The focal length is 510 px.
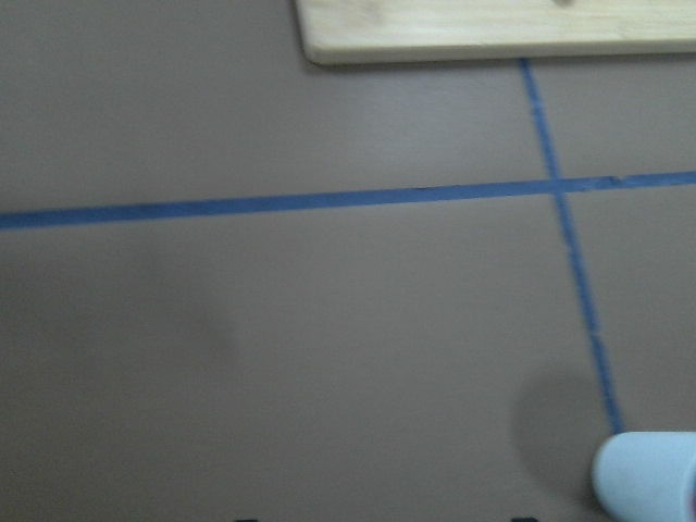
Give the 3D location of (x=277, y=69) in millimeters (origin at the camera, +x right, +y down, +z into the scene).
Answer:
(-46, -127, 330)

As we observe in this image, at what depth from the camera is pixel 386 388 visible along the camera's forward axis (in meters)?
0.308

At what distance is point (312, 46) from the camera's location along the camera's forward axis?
0.322 meters

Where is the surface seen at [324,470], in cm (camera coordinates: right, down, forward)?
(-1.4, 12.0, 29.3)

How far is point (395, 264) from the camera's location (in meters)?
0.323

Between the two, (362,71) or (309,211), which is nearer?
(309,211)

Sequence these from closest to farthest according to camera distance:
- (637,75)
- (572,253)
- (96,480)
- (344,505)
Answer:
(96,480)
(344,505)
(572,253)
(637,75)

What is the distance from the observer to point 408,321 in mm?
318

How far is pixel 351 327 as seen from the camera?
0.311m

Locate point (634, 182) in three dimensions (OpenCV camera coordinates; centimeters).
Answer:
(20.8, -6.0, 36.8)

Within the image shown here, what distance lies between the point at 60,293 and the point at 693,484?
33.7cm

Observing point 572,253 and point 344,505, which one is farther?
point 572,253

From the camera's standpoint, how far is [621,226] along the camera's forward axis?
1.178ft

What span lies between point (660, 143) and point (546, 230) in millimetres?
123

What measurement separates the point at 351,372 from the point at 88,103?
0.742 feet

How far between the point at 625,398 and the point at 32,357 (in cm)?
36.4

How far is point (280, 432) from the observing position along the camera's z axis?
11.51 inches

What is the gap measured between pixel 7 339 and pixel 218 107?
17.9 cm

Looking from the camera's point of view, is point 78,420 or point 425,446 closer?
point 78,420

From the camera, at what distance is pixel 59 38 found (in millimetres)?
306

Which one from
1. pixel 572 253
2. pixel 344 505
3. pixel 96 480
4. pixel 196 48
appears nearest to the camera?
pixel 96 480

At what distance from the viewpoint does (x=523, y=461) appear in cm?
31.6

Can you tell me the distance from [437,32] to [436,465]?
28.1 cm
